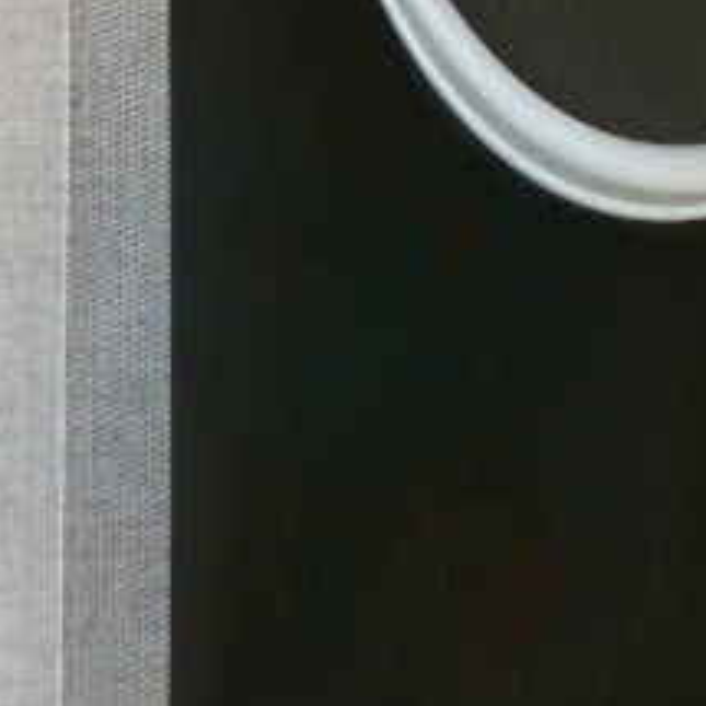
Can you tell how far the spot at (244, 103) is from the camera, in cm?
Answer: Approximately 35.2 centimeters.
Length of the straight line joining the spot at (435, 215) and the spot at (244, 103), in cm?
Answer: roughly 8.9 centimeters
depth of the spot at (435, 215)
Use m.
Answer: I'd say 0.355 meters.
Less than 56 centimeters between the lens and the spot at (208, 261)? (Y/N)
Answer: Y.
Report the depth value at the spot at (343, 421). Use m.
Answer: About 0.344 meters from the camera.
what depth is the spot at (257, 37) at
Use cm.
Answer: Maybe 35.6 centimeters.
